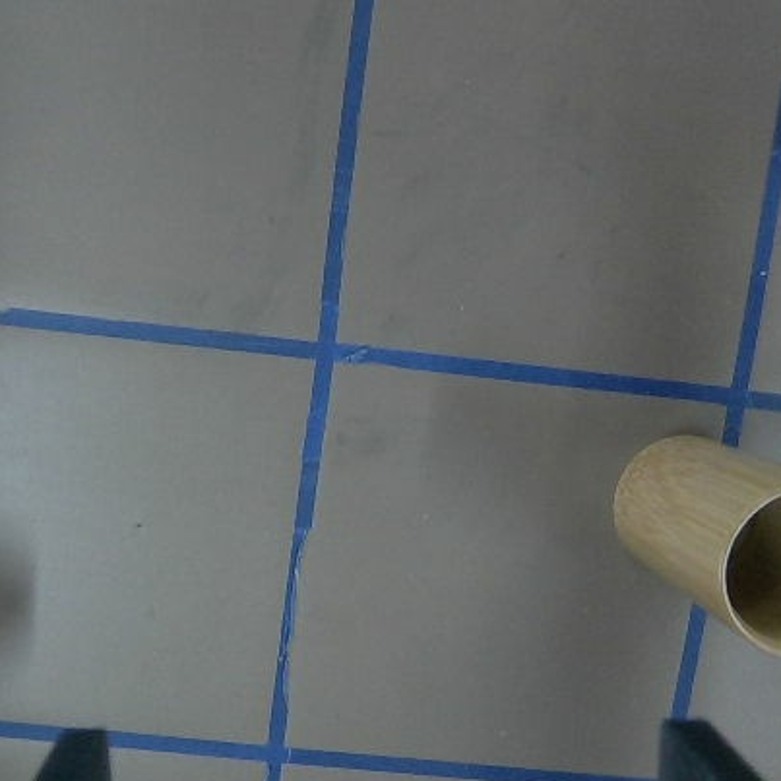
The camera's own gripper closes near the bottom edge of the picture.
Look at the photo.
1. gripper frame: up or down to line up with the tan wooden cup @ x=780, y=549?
Down.
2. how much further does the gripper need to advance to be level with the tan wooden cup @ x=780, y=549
31.5 cm.
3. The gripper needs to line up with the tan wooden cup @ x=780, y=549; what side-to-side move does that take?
23.5 cm to the right.
